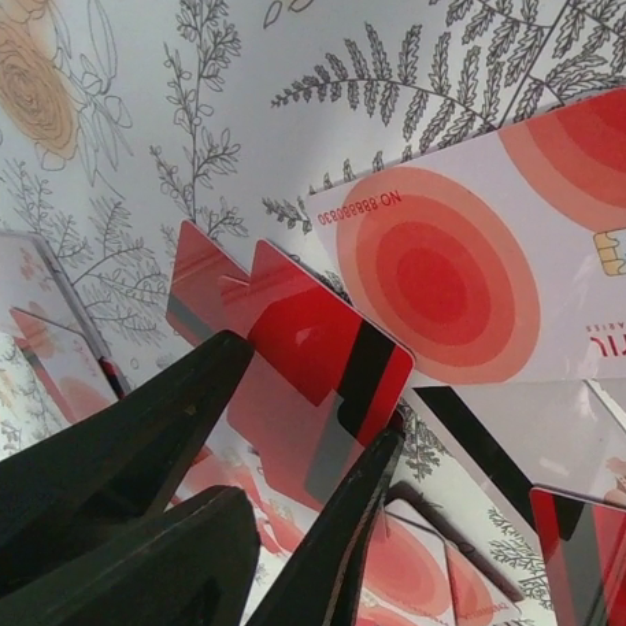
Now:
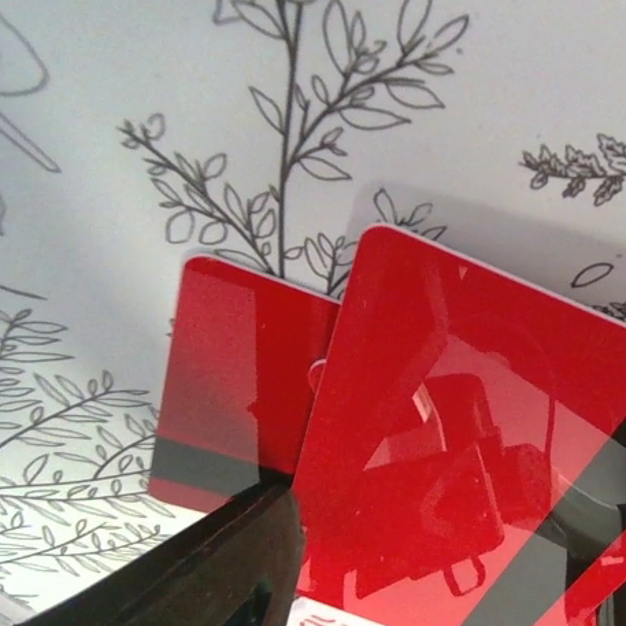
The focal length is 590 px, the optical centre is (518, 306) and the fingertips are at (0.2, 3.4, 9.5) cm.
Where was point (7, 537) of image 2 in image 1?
[104, 305]
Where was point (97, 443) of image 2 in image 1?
[137, 270]
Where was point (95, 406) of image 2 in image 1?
[137, 252]
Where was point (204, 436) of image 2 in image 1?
[183, 296]
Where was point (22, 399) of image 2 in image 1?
[115, 239]
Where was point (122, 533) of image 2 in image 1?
[142, 322]
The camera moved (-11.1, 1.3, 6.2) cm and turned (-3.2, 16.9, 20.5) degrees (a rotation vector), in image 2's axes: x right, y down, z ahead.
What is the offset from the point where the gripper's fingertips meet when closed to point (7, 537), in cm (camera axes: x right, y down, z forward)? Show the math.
In image 1: (104, 305)
Lens distortion: small
Corrected for the turn = (104, 305) rotated by (3.2, -16.9, -20.5) degrees = (-195, 495)
Parallax in x = -195 - 7 = -202 px
Pixels from centre = -195 - 518 = -713 px
Depth = (focal length · move right - pixels from centre · move ahead) / parallax = (590 · (-11.1) - (-713) · 6.2) / (-202) = (-6549 - (-4420.6)) / (-202) = -2128.4 / (-202) = 10.5 cm
Right of the camera = (x - centre x) · depth / focal length = (7 - 518) · 10.5 / 590 = -9.1 cm
Down from the camera = (y - centre y) · depth / focal length = (537 - 306) · 10.5 / 590 = 4.1 cm
From the fingertips = (right, down, depth) - fingertips = (-9.1, 4.1, 10.5) - (0.2, 3.4, 9.5) = (-9.3, 0.7, 1.0) cm
Would the fingertips close on that exact spot? no
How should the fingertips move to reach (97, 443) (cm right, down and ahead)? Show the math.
In image 1: (137, 270)
Lens distortion: small
Corrected for the turn = (137, 270) rotated by (3.2, -16.9, -20.5) degrees = (-164, 435)
Parallax in x = -164 - 97 = -261 px
Pixels from centre = -164 - 518 = -682 px
Depth = (focal length · move right - pixels from centre · move ahead) / parallax = (590 · (-11.1) - (-682) · 6.2) / (-261) = (-6549 - (-4228.4)) / (-261) = -2320.6 / (-261) = 8.9 cm
Right of the camera = (x - centre x) · depth / focal length = (97 - 518) · 8.9 / 590 = -6.4 cm
Down from the camera = (y - centre y) · depth / focal length = (443 - 306) · 8.9 / 590 = 2.1 cm
From the fingertips = (right, down, depth) - fingertips = (-6.4, 2.1, 8.9) - (0.2, 3.4, 9.5) = (-6.6, -1.3, -0.6) cm
Would the fingertips close on that exact spot? no
